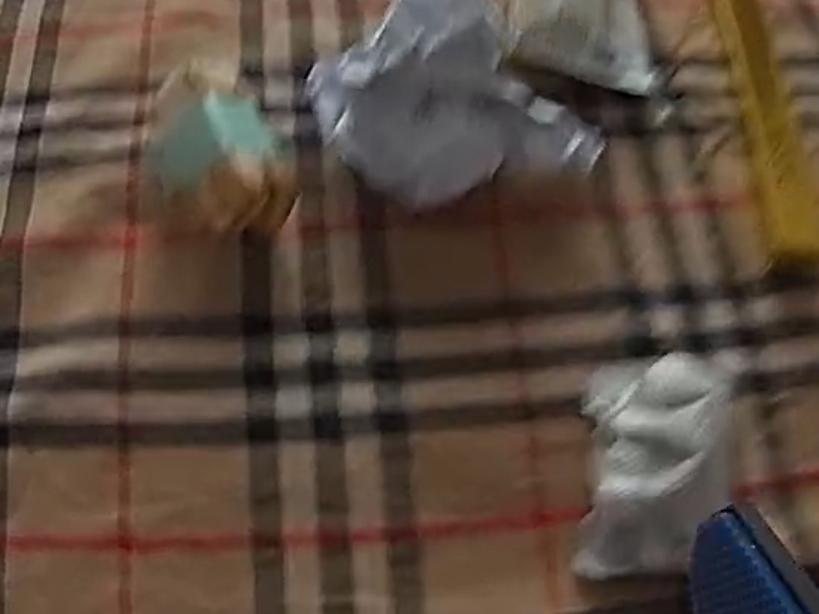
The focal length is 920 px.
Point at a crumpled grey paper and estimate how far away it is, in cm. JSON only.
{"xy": [423, 102], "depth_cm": 24.4}
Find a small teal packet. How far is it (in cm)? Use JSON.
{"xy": [222, 166], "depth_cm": 24.0}
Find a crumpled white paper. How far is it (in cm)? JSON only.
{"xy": [654, 473], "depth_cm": 20.1}
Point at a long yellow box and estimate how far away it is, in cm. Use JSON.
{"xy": [758, 85], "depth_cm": 26.6}
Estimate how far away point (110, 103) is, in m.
0.283
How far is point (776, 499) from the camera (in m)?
0.213
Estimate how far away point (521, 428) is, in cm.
22.7
